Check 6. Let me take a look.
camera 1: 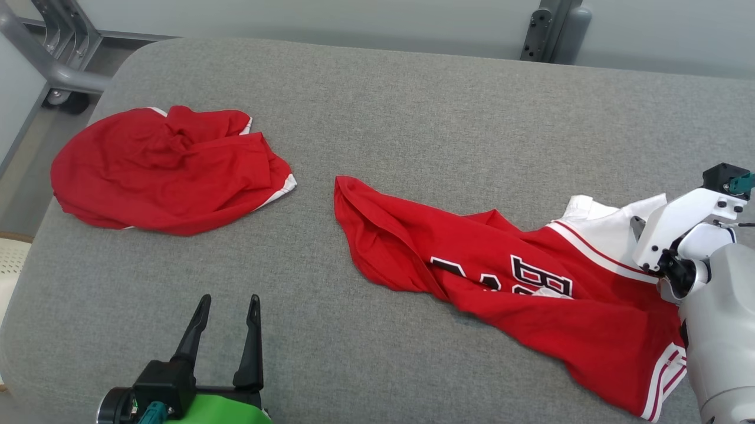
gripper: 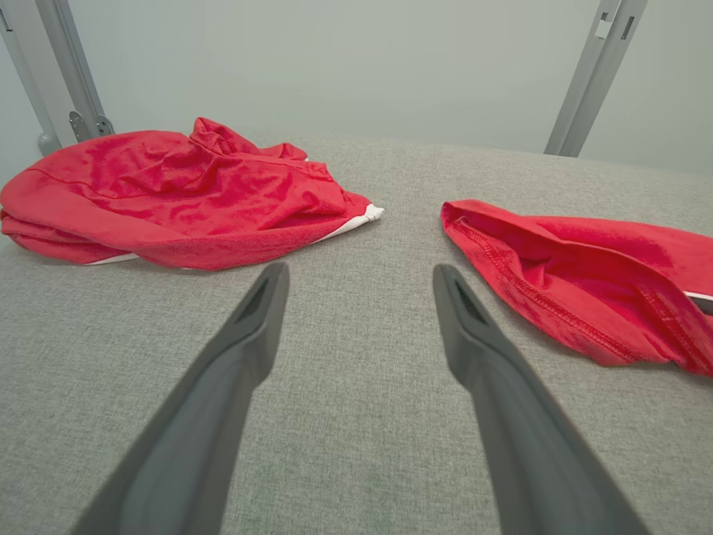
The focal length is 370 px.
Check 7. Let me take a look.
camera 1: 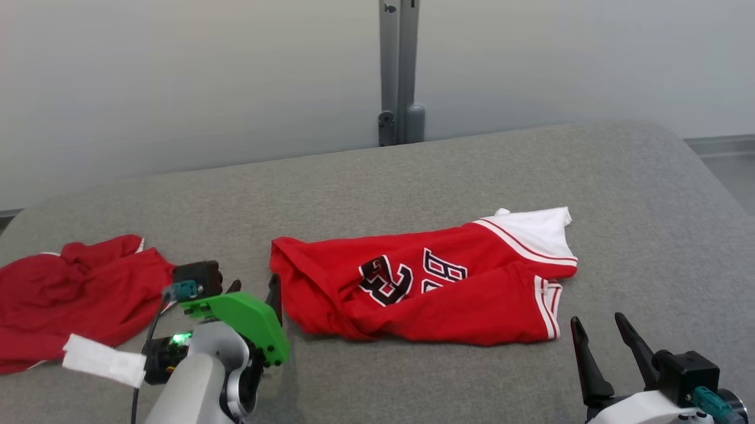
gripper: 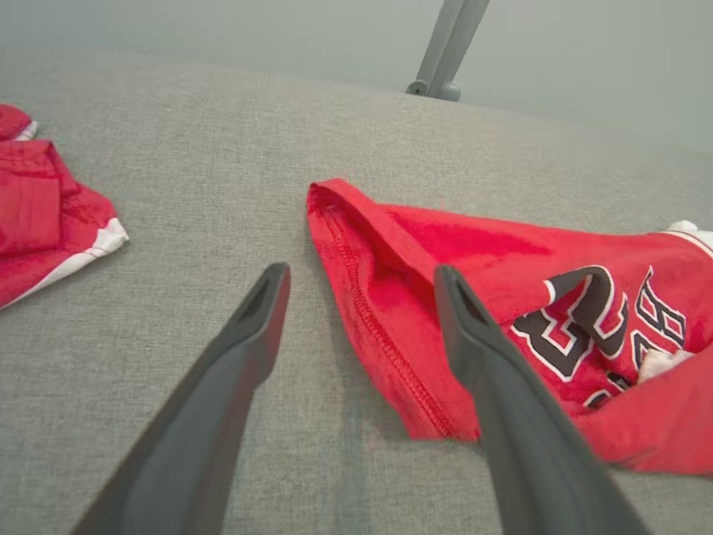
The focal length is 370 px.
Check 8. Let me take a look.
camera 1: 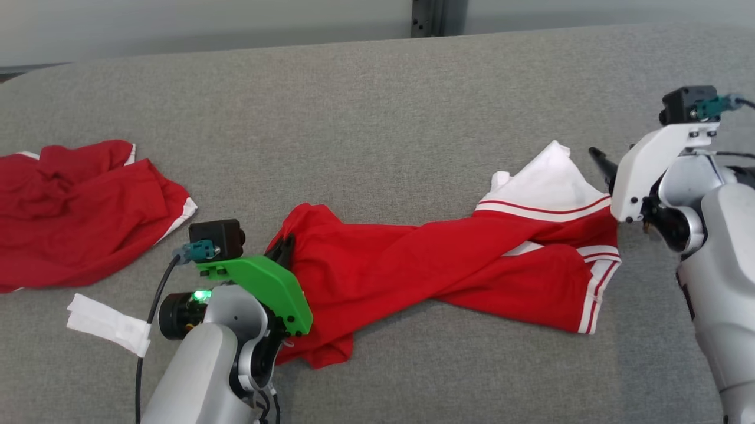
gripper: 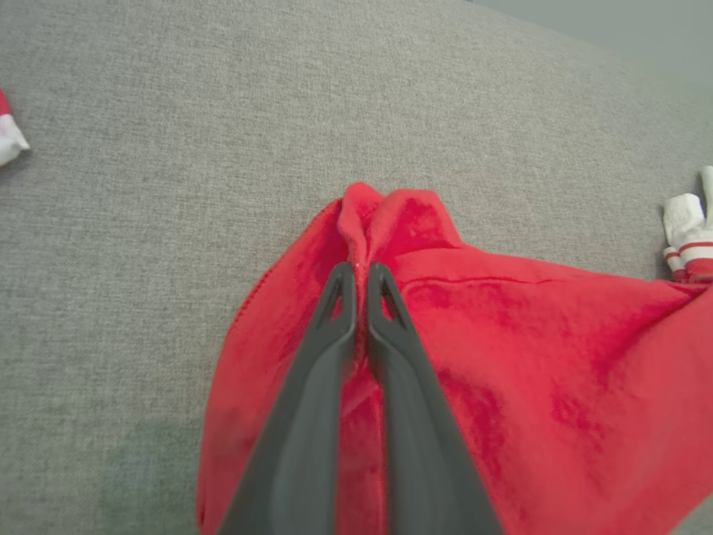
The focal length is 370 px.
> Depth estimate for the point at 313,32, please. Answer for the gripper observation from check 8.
Roughly 7.9 inches from the viewpoint.
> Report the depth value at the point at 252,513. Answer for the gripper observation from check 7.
6.0 inches, roughly.
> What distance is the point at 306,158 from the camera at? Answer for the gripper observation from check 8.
Depth: 6.5 inches.
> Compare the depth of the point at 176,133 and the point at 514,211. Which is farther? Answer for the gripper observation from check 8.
The more distant is the point at 514,211.
